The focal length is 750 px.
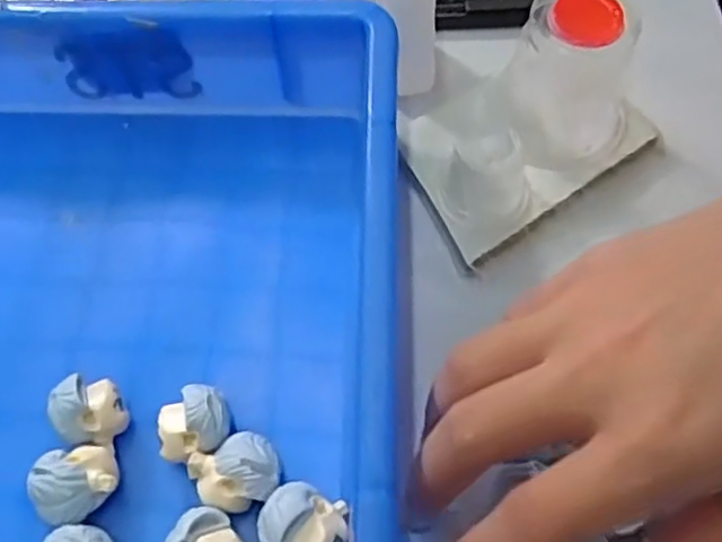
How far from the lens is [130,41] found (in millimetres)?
301

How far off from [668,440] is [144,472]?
175mm

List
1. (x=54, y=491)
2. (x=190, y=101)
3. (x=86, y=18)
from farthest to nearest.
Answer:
(x=190, y=101) > (x=86, y=18) > (x=54, y=491)

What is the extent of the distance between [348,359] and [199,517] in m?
0.075

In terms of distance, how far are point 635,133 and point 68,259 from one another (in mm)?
246

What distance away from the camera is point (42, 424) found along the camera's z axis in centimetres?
28.1

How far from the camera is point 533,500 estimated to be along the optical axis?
20.2 cm

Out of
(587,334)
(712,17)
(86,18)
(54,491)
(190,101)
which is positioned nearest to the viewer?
(587,334)

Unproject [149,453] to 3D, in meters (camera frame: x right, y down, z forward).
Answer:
(-0.077, 0.064, 0.277)

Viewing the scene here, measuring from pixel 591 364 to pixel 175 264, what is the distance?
172mm

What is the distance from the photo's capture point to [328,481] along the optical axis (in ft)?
0.890

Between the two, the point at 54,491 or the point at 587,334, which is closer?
the point at 587,334

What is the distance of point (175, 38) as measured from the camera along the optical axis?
0.299 meters

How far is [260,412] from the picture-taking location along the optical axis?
0.284 meters

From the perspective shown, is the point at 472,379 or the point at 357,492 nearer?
the point at 472,379

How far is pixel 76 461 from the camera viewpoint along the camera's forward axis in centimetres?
25.5

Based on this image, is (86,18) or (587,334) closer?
(587,334)

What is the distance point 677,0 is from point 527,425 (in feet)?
0.888

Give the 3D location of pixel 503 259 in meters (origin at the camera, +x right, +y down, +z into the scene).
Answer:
(0.057, -0.006, 0.309)

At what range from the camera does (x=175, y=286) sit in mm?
301

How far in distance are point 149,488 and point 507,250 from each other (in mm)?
163

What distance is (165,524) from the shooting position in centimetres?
26.8

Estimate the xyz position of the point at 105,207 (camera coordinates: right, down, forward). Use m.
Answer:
(-0.112, -0.028, 0.320)
